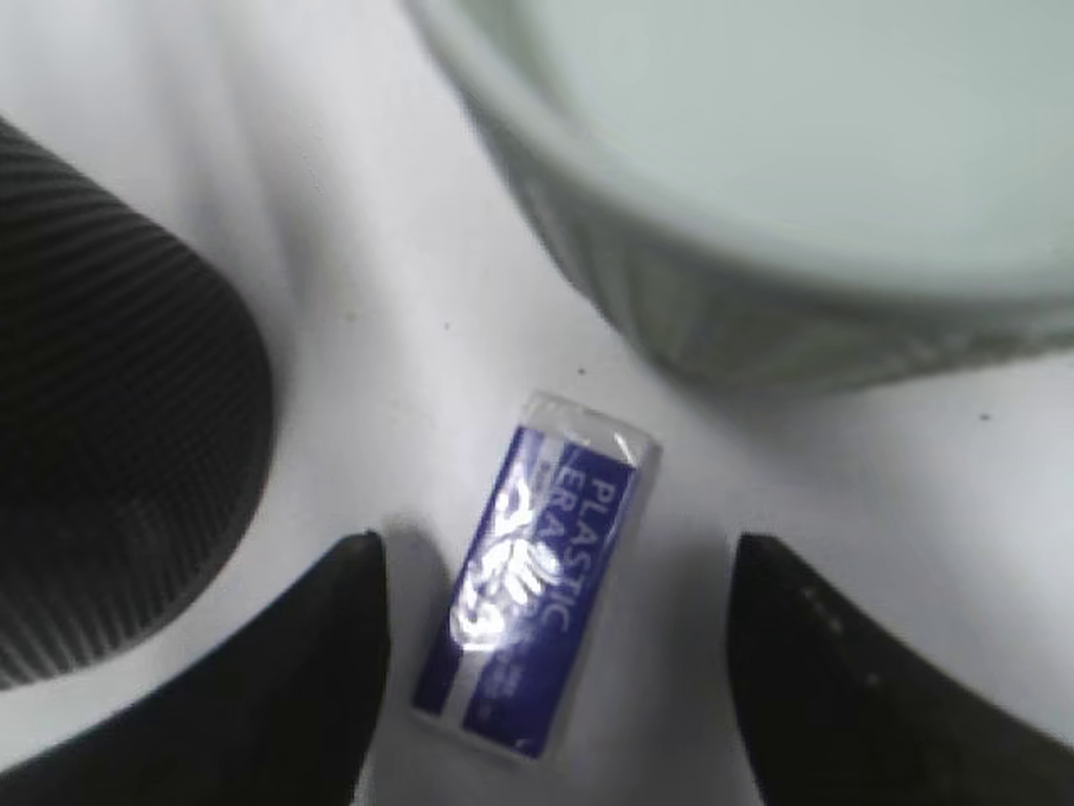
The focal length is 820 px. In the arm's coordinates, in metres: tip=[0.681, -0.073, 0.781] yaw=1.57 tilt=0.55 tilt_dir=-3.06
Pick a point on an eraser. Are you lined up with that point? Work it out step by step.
Eraser: at (537, 601)
Where the gripper would land: (553, 587)
Error right in the image: about -0.002 m
Error up in the image: about -0.002 m
Image right, in the arm's axes = (cos(yaw), sin(yaw)) = (cos(1.57), sin(1.57)) = (0.001, 1.000)
Image up, in the arm's axes = (-sin(yaw), cos(yaw)) = (-1.000, 0.001)
Move = error right * image right + error up * image up = -0.002 * (0.001, 1.000) + (-0.002) * (-1.000, 0.001) = (0.002, -0.002) m
Goal = tip + move = (0.681, -0.073) + (0.002, -0.002) = (0.683, -0.075) m
Length of the move = sqrt(0.002^2 + (-0.002)^2) = 0.003 m
Lined up (within 0.02 m)? 0.003 < 0.02, so yes
